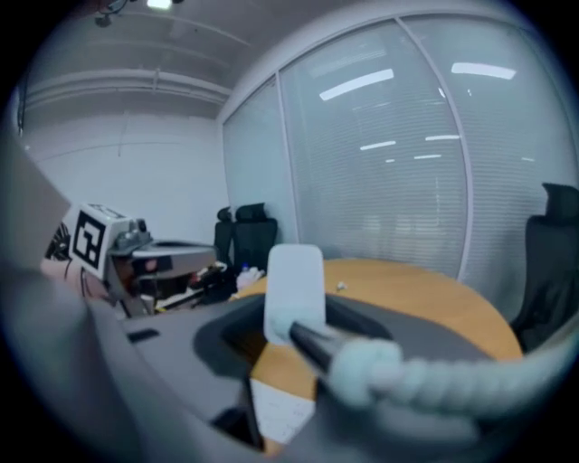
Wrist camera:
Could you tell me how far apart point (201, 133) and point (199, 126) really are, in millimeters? 123mm
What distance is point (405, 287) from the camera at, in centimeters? 43.6cm
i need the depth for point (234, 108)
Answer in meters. 1.249m
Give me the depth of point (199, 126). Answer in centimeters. 143.5cm
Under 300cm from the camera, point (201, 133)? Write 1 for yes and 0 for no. 1
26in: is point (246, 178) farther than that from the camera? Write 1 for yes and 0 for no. 1
